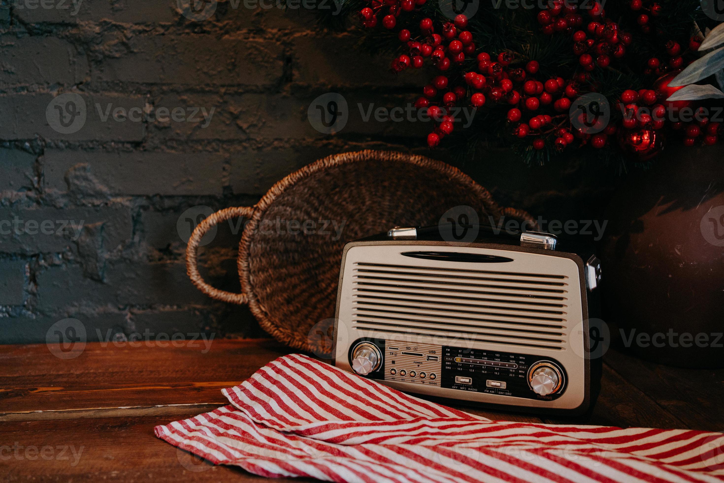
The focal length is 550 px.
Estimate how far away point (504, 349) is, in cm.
50.5
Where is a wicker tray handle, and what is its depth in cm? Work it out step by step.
Pixel: (195, 247)
Endpoints: (209, 296), (218, 211)
Apparent size = sqrt((218 - 209)**2 + (296 - 211)**2) = 85 px
Real size ~ 10.1 cm
Distance = focal length * real size / apparent size = 550 * 10.1 / 85 = 65.4 cm
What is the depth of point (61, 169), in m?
0.71
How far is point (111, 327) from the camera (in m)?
0.74
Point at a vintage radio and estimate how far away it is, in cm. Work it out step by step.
Pixel: (471, 318)
Endpoints: (339, 296), (599, 342)
Apparent size = sqrt((599 - 339)**2 + (342 - 296)**2) = 264 px
Real size ~ 24.5 cm
Distance = focal length * real size / apparent size = 550 * 24.5 / 264 = 51.0 cm
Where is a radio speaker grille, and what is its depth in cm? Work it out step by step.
Pixel: (461, 303)
Endpoints: (353, 295), (565, 314)
Apparent size = sqrt((565 - 353)**2 + (314 - 295)**2) = 213 px
Real size ~ 19.8 cm
Distance = focal length * real size / apparent size = 550 * 19.8 / 213 = 51.1 cm
